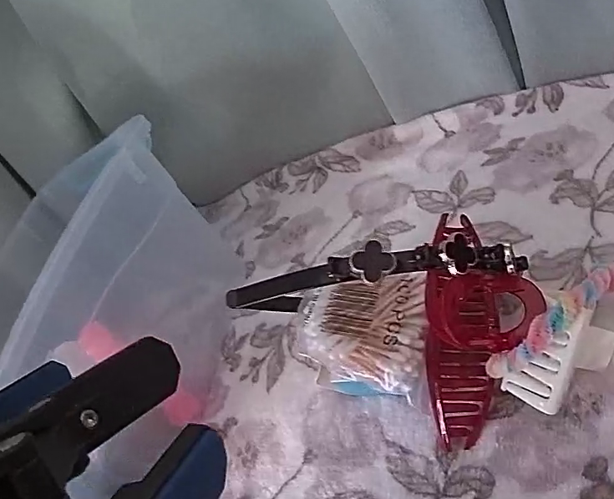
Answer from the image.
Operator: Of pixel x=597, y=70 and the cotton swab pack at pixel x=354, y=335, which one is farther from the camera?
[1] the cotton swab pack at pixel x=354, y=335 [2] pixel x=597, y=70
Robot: 2
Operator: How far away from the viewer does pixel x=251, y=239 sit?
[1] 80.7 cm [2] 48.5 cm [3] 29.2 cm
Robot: 2
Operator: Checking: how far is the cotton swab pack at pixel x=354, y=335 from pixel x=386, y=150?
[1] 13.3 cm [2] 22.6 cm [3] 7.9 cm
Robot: 2
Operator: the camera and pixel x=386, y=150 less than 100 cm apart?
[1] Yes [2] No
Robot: 1
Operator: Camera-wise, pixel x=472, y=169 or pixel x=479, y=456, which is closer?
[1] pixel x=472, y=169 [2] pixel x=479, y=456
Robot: 2
